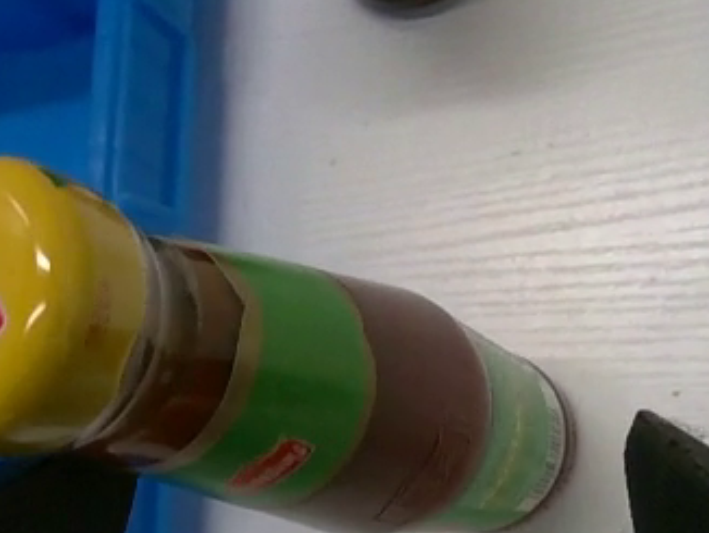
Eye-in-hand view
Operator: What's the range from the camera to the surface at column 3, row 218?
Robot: 9.4 centimeters
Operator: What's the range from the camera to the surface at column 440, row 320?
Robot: 16.2 centimeters
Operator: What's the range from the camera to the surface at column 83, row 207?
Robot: 9.8 centimeters
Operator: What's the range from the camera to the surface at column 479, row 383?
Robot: 16.7 centimeters
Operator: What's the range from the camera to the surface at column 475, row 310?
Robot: 26.7 centimeters
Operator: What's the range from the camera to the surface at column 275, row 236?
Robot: 30.9 centimeters
